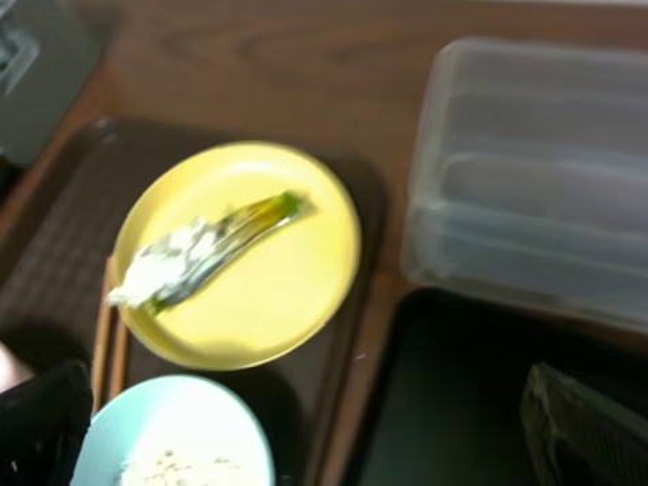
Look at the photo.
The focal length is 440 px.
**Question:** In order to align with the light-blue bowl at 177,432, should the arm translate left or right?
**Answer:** Left

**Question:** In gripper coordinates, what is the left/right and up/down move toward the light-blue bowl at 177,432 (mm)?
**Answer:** Left 81 millimetres, then down 159 millimetres

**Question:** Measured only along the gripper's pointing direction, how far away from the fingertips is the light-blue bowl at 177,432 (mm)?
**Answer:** 133 millimetres

